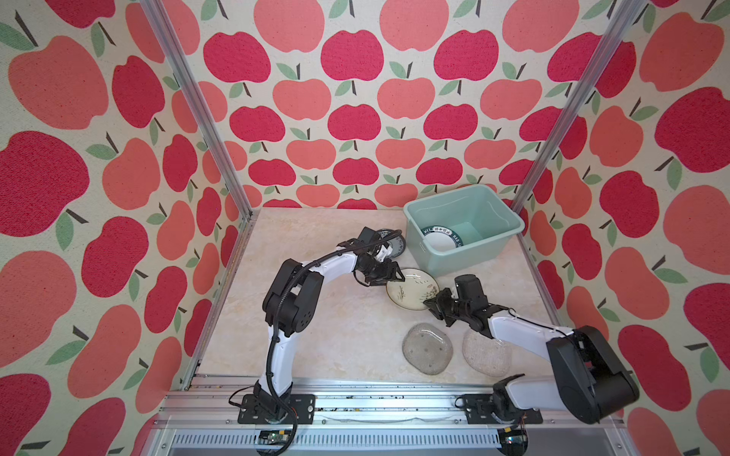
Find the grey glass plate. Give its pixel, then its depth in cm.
(427, 348), 86.7 cm
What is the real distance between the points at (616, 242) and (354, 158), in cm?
85.7
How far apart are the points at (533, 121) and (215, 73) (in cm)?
104.1
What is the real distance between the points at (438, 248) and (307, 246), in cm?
53.7
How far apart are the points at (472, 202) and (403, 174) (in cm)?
29.4
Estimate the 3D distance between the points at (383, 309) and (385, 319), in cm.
3.6
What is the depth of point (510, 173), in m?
1.12
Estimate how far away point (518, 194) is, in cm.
118.3
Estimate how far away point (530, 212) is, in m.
1.15
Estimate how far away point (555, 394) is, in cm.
50.6
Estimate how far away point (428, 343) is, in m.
0.87
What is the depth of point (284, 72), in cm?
84.7
